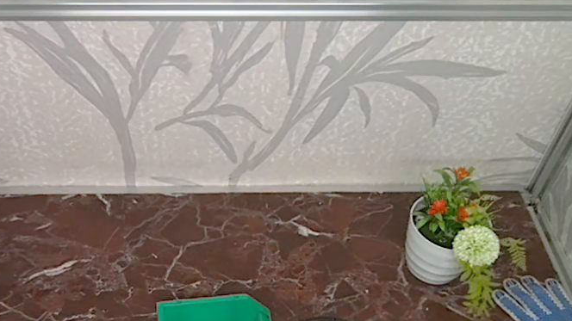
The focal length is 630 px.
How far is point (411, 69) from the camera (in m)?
1.07
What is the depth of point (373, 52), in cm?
106.1
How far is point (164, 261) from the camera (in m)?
1.13
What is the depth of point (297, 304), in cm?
107.8
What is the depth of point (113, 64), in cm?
106.5
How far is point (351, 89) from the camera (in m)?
1.11
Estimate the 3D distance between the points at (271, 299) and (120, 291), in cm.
26.1
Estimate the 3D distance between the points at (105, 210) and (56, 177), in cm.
13.1
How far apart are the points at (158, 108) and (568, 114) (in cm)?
73.5
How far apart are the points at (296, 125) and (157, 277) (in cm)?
38.1
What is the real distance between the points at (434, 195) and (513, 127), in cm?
30.3
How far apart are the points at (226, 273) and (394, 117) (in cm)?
42.2
